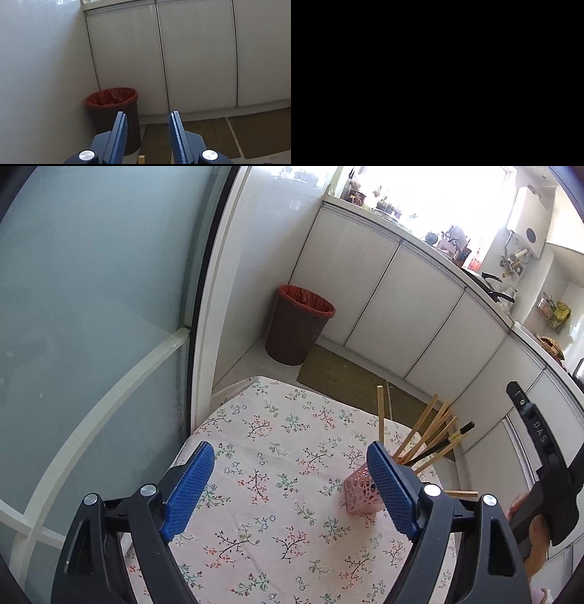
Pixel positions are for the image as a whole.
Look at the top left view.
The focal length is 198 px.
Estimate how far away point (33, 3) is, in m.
0.62
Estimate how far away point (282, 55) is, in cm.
93.1
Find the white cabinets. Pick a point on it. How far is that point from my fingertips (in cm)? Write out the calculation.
Where the fingertips would meet: at (149, 124), depth ~ 12.9 cm
White cabinets: at (199, 50), depth ~ 100.2 cm
Forward = object depth - fingertip depth = 100.2 - 12.9 = 87.3 cm
Right of the fingertips ~ 26.8 cm
Down from the fingertips ~ -13.6 cm
Distance = sqrt(forward**2 + right**2 + down**2) = sqrt(87.3**2 + 26.8**2 + (-13.6)**2) = 92.3 cm
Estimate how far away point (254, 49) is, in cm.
95.3
